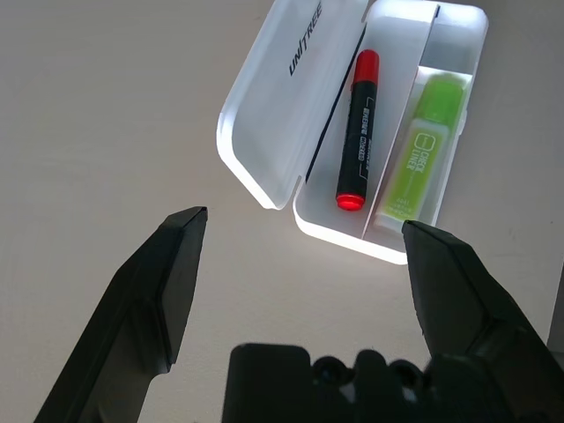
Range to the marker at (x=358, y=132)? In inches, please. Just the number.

8.9

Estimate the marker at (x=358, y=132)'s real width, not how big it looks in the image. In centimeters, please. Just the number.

1.7

